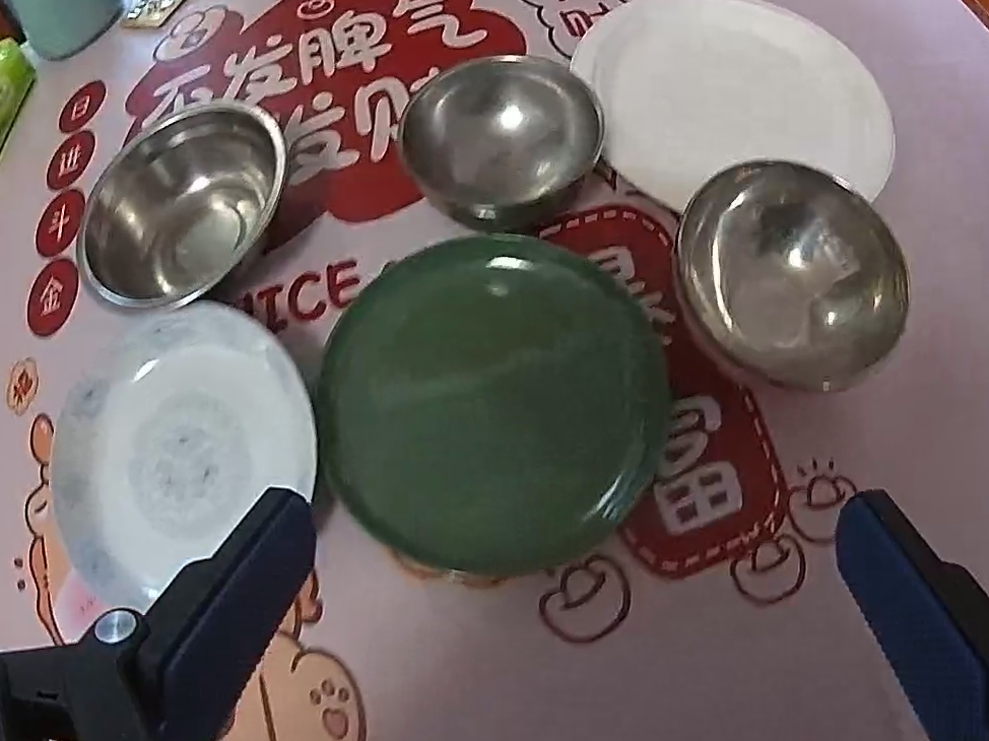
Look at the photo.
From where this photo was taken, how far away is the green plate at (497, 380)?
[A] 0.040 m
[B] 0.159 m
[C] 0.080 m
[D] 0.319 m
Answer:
[D]
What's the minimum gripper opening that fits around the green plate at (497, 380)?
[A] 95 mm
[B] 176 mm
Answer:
[B]
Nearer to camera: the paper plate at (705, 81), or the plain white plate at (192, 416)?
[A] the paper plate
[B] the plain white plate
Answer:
[B]
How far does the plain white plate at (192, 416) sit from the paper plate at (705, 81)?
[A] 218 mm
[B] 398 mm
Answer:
[B]
